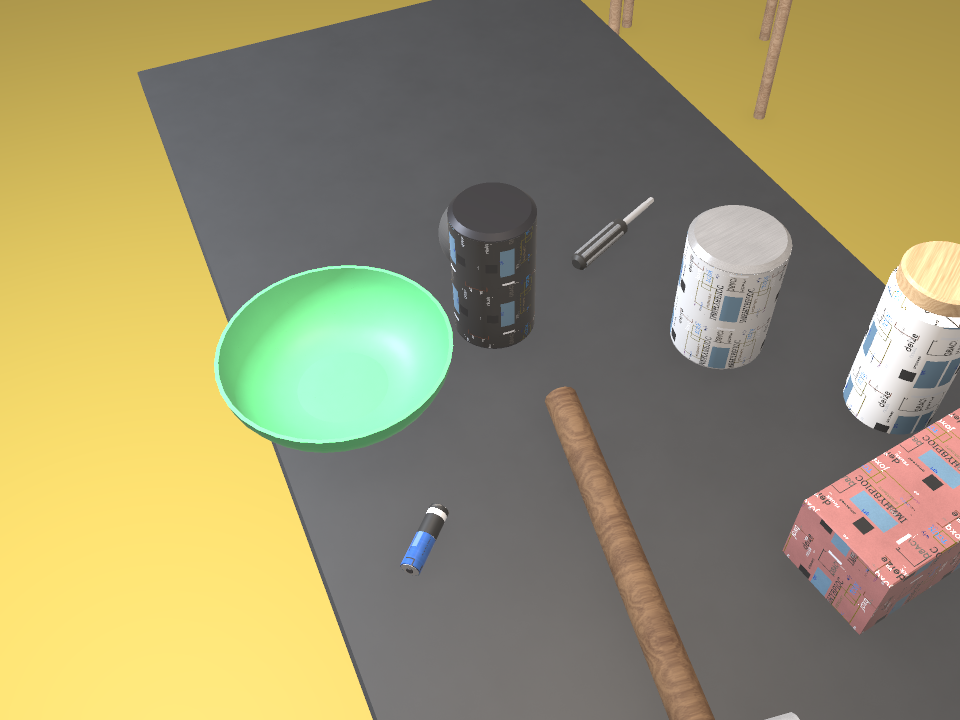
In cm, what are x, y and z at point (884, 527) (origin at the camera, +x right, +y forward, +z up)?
(24.4, 55.7, -10.1)

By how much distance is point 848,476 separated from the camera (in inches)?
22.88

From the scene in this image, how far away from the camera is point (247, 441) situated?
5.542 ft

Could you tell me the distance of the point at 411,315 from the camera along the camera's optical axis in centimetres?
73.7

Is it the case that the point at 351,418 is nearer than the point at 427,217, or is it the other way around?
the point at 351,418

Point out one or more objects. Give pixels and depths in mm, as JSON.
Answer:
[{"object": "battery", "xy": [424, 539], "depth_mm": 616}, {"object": "bowl", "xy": [334, 358], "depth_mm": 739}]

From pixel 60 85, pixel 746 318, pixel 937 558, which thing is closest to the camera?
pixel 937 558

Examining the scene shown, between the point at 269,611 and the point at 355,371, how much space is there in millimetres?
867

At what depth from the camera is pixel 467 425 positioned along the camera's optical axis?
2.283ft

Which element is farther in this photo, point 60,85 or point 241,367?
point 60,85

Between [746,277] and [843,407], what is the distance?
0.14 m

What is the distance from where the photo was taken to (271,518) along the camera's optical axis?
5.183 ft

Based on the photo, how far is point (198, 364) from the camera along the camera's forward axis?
1817 mm

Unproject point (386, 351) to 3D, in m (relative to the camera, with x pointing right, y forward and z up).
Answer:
(-0.075, 0.741, 0.007)

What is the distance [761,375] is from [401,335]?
0.28 metres

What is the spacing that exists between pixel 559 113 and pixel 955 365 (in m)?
0.49

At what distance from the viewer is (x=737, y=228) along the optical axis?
66.9 centimetres

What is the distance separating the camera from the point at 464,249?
670 millimetres
